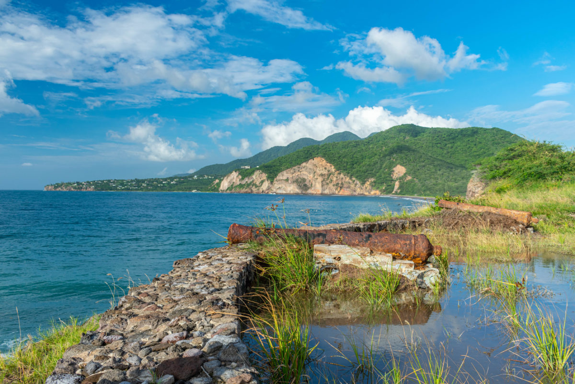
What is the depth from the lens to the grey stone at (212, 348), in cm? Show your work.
Opposite edges: (204, 352), (220, 341)
Physical span across the line of sight ≈ 14.7 cm
Span in pixels = √((220 - 204)² + (352 - 341)²) = 19 px
Focal length ≈ 310 px
Distance from the camera = focal length · physical span / span in pixels = 310 · 14.7 / 19 = 239.8 cm
